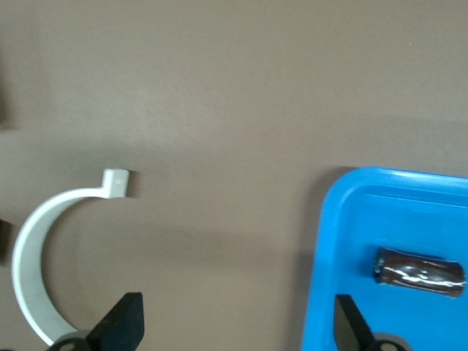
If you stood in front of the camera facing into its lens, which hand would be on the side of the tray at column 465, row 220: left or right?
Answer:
left
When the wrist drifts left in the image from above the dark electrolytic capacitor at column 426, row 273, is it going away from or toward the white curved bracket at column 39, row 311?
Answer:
toward
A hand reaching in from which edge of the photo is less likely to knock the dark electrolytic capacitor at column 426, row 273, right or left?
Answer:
left
